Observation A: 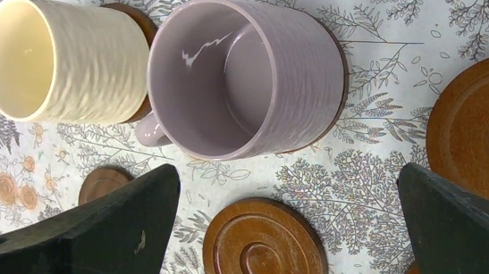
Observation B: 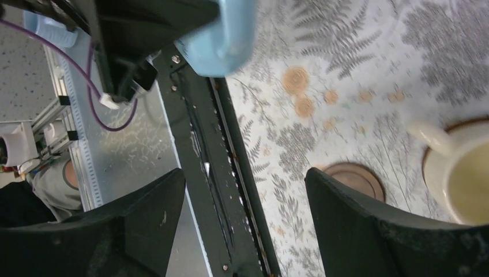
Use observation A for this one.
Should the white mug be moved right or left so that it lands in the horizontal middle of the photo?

right

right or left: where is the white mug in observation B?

right

